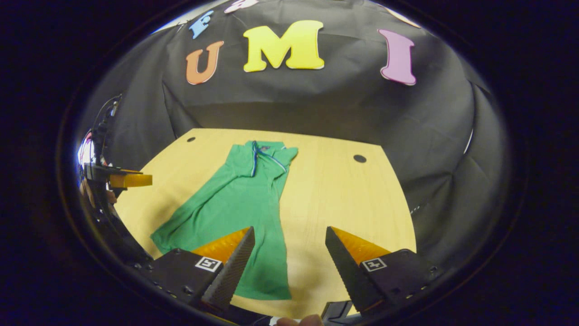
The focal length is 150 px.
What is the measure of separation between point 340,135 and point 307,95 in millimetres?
262

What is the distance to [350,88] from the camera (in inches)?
17.16

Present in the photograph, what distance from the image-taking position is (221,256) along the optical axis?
0.259 ft

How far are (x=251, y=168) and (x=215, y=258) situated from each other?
0.397 m

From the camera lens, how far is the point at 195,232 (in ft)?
0.846

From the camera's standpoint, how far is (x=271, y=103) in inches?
22.44

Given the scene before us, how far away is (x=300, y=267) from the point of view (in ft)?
0.728

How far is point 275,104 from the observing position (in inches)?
22.48

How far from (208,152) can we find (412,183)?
3.256 feet

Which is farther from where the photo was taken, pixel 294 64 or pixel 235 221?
pixel 294 64

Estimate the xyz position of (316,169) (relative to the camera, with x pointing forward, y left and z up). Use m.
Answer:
(0.482, -0.086, -0.007)

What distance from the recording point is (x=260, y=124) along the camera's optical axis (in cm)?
68.6

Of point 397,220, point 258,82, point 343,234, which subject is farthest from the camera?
point 258,82

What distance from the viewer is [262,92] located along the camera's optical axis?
1.770 ft

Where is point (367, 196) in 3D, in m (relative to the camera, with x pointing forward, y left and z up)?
(0.375, -0.226, -0.098)

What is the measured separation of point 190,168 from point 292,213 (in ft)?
1.413

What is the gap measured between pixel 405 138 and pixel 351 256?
26.20 inches

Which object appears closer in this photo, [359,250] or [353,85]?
[359,250]

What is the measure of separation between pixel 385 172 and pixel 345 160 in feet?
0.553

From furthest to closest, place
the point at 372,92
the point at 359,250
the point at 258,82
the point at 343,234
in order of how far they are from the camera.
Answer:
the point at 258,82 → the point at 372,92 → the point at 343,234 → the point at 359,250

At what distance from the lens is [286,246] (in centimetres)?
26.4

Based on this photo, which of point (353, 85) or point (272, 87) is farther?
point (272, 87)

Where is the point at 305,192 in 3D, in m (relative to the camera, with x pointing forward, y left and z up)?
(0.397, -0.040, -0.079)
